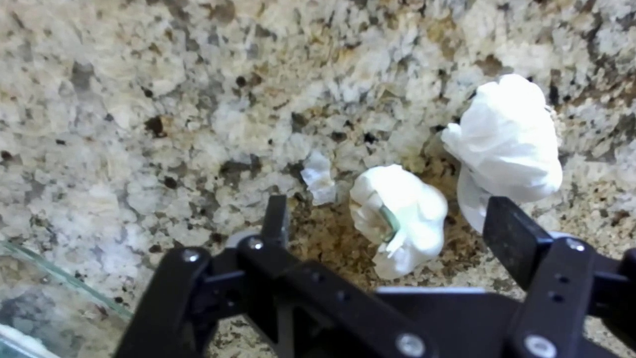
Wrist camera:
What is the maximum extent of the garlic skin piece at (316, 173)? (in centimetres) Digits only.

2.8

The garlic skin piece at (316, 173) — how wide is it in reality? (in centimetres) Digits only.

1.4

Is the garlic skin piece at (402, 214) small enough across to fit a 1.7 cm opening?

no

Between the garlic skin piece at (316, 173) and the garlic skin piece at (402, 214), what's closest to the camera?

garlic skin piece at (402, 214)

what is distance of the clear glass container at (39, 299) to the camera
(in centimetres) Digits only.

20.2

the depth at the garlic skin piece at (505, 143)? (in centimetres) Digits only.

14.1

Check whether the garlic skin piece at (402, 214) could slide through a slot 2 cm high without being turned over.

no

